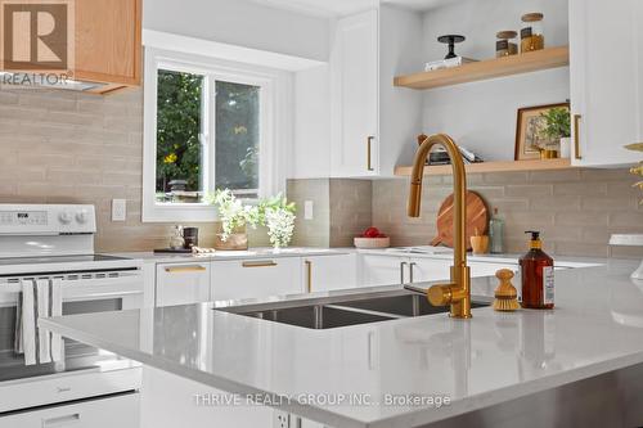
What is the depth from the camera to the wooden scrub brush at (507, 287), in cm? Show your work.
Edge pixels: (506, 268), (506, 311)
Actual size parallel to the image plane ≈ 10.3 cm
Size in the image = 311 - 268 = 43 px
Focal length ≈ 680 px
Depth = focal length × actual size / size in the image = 680 × 10.3 / 43 = 162.9 cm
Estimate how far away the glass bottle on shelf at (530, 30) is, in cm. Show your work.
Edge pixels: (532, 12), (532, 51)
Actual size parallel to the image plane ≈ 22.5 cm
Size in the image = 51 - 12 = 39 px
Depth = focal length × actual size / size in the image = 680 × 22.5 / 39 = 392.3 cm
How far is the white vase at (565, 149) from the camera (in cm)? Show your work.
Edge pixels: (565, 137), (565, 158)
Actual size parallel to the image plane ≈ 11.7 cm
Size in the image = 158 - 137 = 21 px
Depth = focal length × actual size / size in the image = 680 × 11.7 / 21 = 378.9 cm
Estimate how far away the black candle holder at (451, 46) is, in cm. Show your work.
Edge pixels: (436, 39), (465, 39)
Actual size parallel to the image plane ≈ 18.1 cm
Size in the image = 465 - 436 = 29 px
Depth = focal length × actual size / size in the image = 680 × 18.1 / 29 = 424.4 cm
